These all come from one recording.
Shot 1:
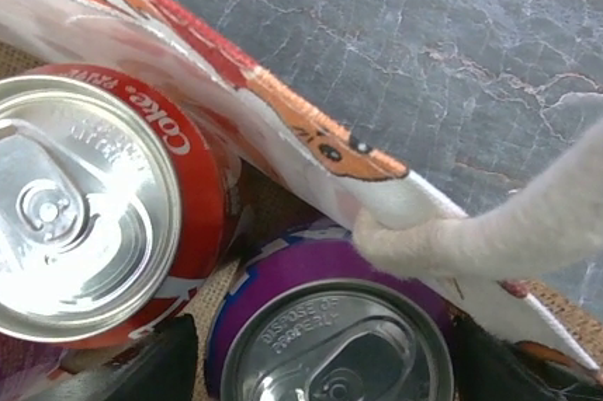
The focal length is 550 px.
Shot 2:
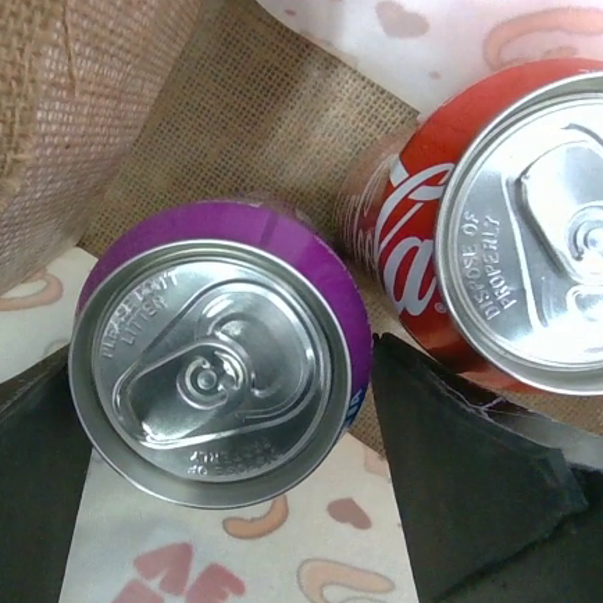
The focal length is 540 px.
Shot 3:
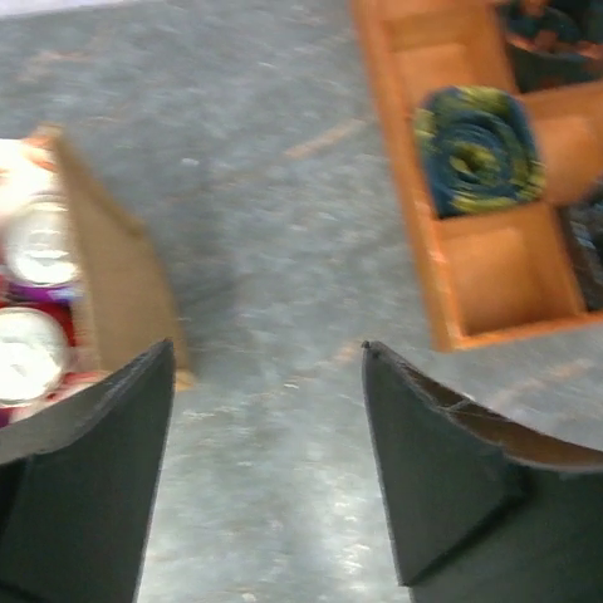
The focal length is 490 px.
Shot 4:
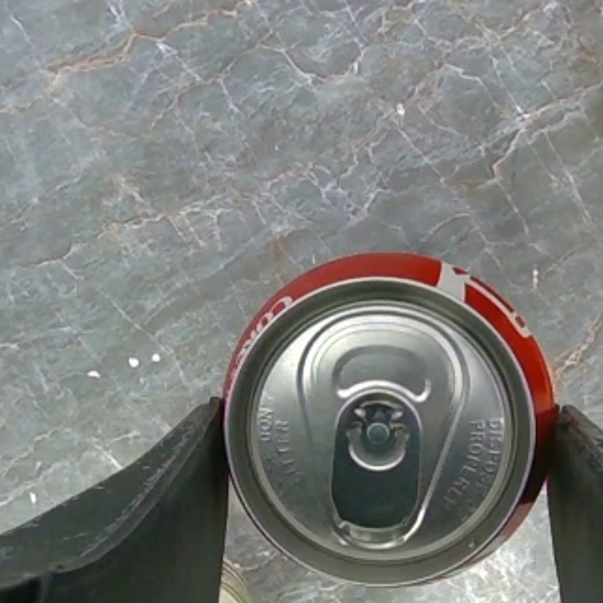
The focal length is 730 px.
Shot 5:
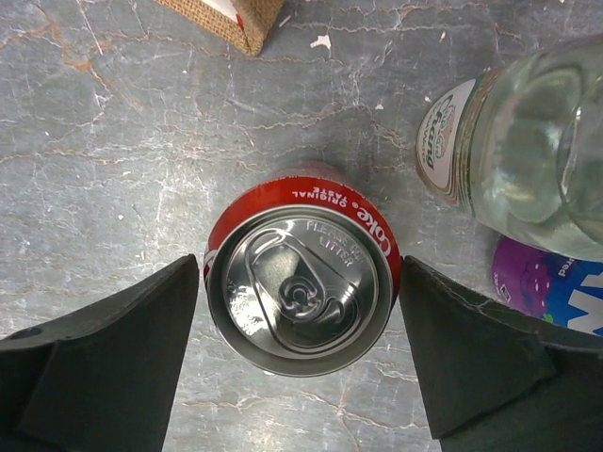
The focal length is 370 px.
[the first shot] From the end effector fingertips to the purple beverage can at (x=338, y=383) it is 2.7 cm.
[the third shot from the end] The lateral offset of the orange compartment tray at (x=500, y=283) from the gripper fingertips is 17.9 cm right.
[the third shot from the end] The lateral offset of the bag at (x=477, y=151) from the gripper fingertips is 15.3 cm right.
